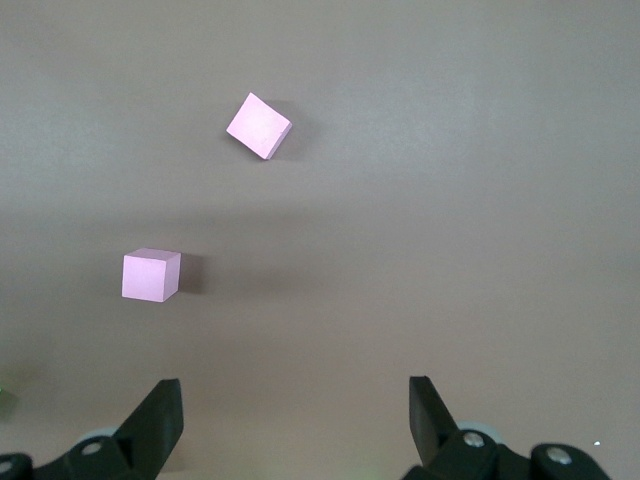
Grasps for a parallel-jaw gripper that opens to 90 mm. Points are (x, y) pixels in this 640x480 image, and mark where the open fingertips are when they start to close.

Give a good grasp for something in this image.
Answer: [[236, 109], [286, 146]]

